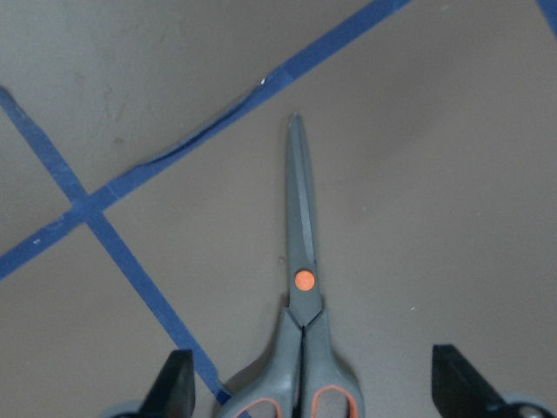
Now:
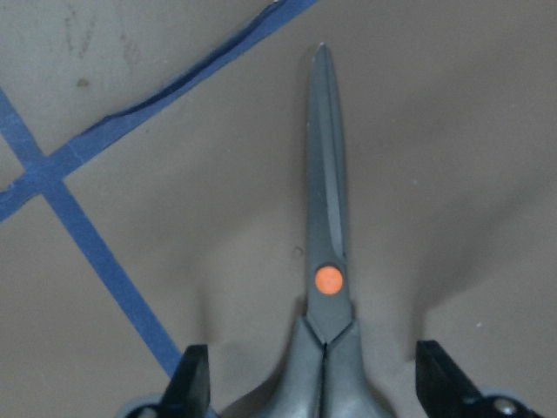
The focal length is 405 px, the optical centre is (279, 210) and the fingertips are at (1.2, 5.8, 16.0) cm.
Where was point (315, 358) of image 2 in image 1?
[296, 336]
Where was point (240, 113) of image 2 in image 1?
[236, 162]
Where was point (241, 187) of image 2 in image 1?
[237, 215]
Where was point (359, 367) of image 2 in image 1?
[328, 342]
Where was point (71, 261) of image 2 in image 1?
[109, 273]
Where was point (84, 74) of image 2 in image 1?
[119, 134]
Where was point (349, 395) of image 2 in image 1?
[321, 363]
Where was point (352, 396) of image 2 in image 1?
[323, 363]
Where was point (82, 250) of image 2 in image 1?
[117, 264]
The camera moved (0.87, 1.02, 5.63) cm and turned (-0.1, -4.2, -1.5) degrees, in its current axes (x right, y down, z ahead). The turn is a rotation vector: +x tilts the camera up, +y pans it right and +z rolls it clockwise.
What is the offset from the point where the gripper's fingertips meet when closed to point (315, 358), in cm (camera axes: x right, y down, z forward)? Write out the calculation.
Same point in image 1: (296, 336)
Lens distortion: small
Corrected for the turn = (296, 336) rotated by (0.1, 4.2, 1.5) degrees = (323, 337)
Disparity in y = 337 - 358 = -21 px
Pixels from centre = 337 - 210 = 127 px
Depth = (focal length * move down - pixels from centre * move ahead) / disparity = (405 * 1.02 - 127 * 5.63) / (-21) = (413.1 - 715.01) / (-21) = -301.91 / (-21) = 14.4 cm
Right of the camera = (x - centre x) * depth / focal length = (315 - 279) * 14.4 / 405 = 1.3 cm
Down from the camera = (y - centre y) * depth / focal length = (358 - 210) * 14.4 / 405 = 5.3 cm
Offset = (right, down, depth) - fingertips = (1.3, 5.3, 14.4) - (1.2, 5.8, 16.0) = (0.1, -0.5, -1.6) cm
Between the fingers? yes
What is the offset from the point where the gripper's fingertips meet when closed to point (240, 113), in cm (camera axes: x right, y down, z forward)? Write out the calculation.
Same point in image 1: (236, 162)
Lens distortion: small
Corrected for the turn = (236, 162) rotated by (0.1, 4.2, 1.5) degrees = (267, 161)
Disparity in y = 161 - 113 = 48 px
Pixels from centre = 161 - 210 = -49 px
Depth = (focal length * move down - pixels from centre * move ahead) / disparity = (405 * 1.02 - (-49) * 5.63) / 48 = (413.1 - (-275.87)) / 48 = 688.97 / 48 = 14.4 cm
Right of the camera = (x - centre x) * depth / focal length = (240 - 279) * 14.4 / 405 = -1.4 cm
Down from the camera = (y - centre y) * depth / focal length = (113 - 210) * 14.4 / 405 = -3.4 cm
Offset = (right, down, depth) - fingertips = (-1.4, -3.4, 14.4) - (1.2, 5.8, 16.0) = (-2.6, -9.2, -1.6) cm
Between the fingers? no
